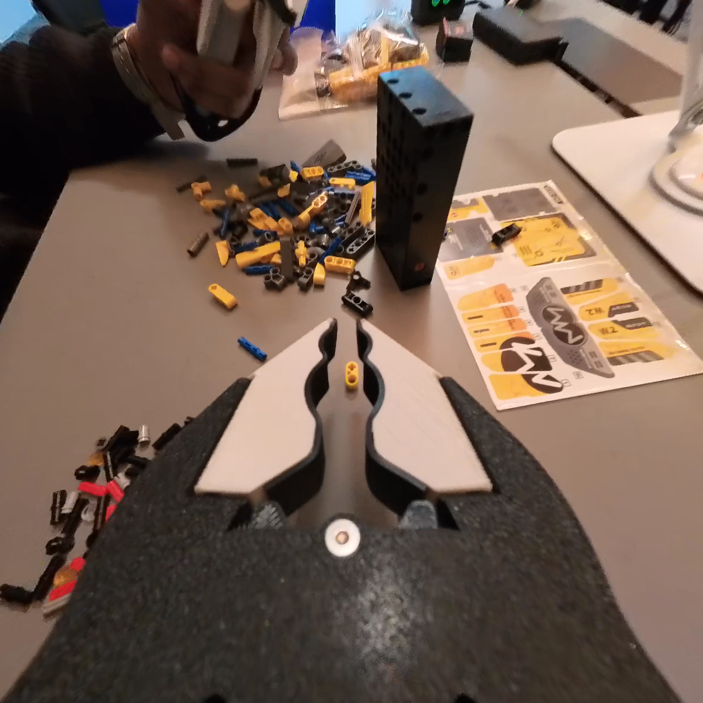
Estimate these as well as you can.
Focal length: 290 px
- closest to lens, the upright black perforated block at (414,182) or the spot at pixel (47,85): the upright black perforated block at (414,182)
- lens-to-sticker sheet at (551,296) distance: 8 in
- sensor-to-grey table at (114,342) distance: 8 in
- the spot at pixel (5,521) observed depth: 6 in
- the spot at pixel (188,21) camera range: 8 in
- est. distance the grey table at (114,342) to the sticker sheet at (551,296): 12 in
